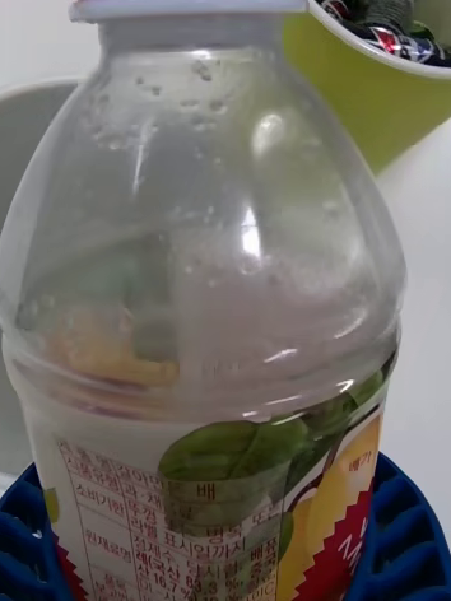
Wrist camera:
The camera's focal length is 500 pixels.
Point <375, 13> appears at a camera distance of 367 mm.
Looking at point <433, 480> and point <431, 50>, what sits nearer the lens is point <431, 50>.
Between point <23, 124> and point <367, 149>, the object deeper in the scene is point <367, 149>.
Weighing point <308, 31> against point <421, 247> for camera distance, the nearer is point <308, 31>.
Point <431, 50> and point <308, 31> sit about 122 mm from each other.
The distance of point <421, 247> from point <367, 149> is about 155 mm.
